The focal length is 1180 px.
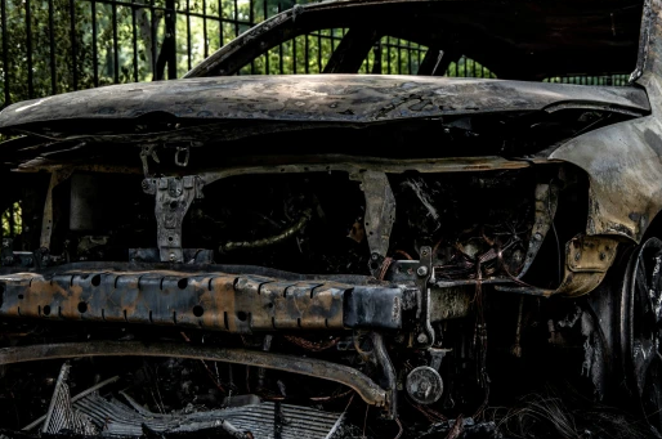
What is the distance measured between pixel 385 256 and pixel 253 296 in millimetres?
464

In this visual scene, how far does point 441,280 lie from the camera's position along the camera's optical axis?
3.89 m

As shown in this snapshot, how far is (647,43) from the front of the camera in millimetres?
4927

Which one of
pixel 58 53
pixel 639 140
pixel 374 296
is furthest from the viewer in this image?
pixel 58 53

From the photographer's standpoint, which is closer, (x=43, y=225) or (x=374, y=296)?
(x=374, y=296)

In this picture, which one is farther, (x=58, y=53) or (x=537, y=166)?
(x=58, y=53)

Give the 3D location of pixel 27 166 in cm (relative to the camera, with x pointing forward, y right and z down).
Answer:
(451, -115, -20)

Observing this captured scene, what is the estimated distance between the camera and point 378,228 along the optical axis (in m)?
3.86

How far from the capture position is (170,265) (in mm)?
4035

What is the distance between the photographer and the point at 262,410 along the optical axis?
12.7ft

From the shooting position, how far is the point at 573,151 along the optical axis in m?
3.82

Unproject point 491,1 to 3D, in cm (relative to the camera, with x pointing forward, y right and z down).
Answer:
(555, 76, -103)

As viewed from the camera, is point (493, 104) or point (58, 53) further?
point (58, 53)

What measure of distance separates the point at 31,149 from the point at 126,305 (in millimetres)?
1039

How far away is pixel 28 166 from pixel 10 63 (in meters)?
4.54

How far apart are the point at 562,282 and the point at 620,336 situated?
18.1 inches

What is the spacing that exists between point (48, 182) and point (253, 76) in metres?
0.99

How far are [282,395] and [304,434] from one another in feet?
0.78

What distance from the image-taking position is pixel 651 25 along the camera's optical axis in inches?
199

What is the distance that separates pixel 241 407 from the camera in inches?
154

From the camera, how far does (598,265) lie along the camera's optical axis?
12.9 feet

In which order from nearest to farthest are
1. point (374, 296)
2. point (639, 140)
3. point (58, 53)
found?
point (374, 296), point (639, 140), point (58, 53)

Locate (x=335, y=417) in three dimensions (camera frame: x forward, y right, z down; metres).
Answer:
(3.81, 0.01, 0.64)
